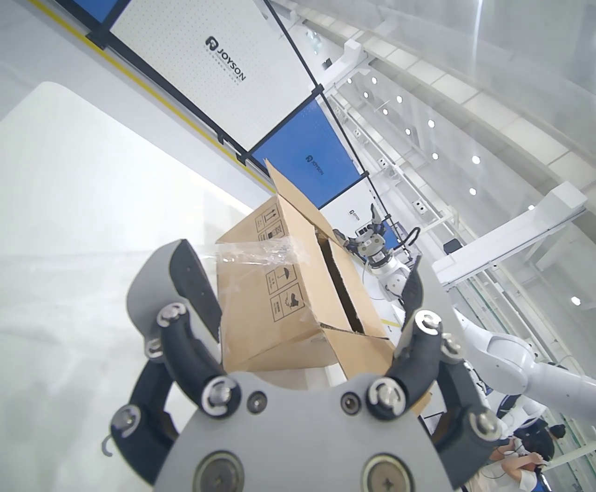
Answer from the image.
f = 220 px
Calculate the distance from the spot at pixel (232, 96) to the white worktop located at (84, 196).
Roughly 2.255 m in a straight line.
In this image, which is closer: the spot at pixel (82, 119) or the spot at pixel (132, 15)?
The spot at pixel (82, 119), I think.
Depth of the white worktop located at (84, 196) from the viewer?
About 0.265 m from the camera.
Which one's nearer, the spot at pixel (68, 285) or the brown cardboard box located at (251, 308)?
The spot at pixel (68, 285) is closest.
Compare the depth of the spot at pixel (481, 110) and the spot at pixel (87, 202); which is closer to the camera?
The spot at pixel (87, 202) is closer to the camera.
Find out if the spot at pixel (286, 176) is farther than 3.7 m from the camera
no
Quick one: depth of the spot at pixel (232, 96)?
The spot at pixel (232, 96) sits about 2.033 m away.
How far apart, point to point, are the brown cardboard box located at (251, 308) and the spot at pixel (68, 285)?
About 0.194 m, straight-line.
